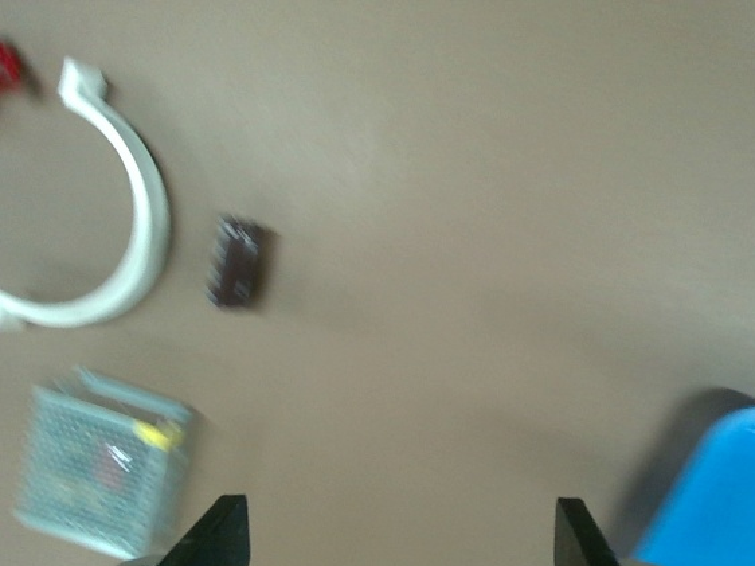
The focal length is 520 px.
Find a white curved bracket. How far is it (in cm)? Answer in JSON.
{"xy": [82, 90], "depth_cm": 34.7}
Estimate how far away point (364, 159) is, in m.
0.357
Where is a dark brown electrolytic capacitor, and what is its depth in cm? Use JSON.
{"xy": [234, 274], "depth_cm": 35.2}
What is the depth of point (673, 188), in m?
0.342
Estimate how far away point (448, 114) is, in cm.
34.7
